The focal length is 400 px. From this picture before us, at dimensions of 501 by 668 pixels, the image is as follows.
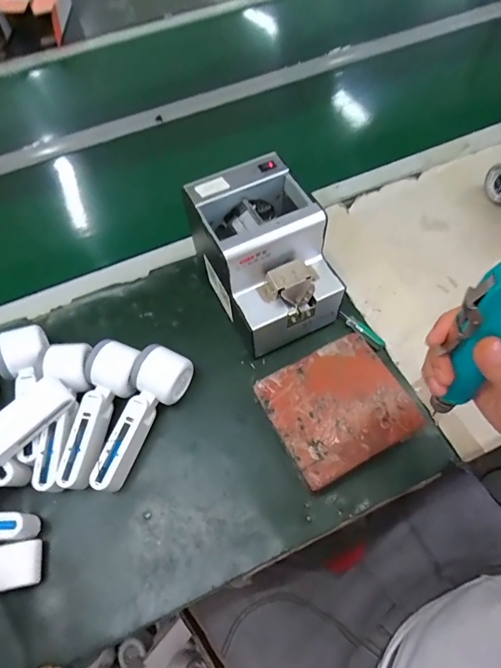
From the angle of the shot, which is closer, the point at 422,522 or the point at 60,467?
the point at 60,467

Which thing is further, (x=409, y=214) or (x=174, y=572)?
(x=409, y=214)

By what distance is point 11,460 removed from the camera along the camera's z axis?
43.0 centimetres

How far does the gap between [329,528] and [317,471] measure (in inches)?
2.53

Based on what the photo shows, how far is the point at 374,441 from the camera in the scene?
422 mm

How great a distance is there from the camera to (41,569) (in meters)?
0.408

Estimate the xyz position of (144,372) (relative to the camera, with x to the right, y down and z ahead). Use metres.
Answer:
(-0.124, 0.045, 0.470)

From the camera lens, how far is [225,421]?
0.487 meters

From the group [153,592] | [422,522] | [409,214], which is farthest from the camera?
[409,214]

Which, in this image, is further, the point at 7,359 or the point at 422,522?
the point at 422,522

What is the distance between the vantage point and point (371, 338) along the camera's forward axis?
0.517 m

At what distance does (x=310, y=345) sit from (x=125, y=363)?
23.3cm

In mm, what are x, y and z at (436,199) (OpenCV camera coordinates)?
(299, -217, 644)

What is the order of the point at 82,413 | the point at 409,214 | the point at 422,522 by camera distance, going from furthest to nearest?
the point at 409,214
the point at 422,522
the point at 82,413

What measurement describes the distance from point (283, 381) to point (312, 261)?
0.496 feet

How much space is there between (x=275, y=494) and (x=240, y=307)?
0.699 feet

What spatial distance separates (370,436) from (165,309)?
0.313m

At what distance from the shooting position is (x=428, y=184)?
66.4 centimetres

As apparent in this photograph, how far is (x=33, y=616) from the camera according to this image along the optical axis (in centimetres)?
38.9

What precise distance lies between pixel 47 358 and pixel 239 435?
0.244 meters

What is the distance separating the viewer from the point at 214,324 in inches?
21.26

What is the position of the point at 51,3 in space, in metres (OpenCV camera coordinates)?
(-0.449, -0.746, 0.902)

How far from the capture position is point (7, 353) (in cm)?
47.9
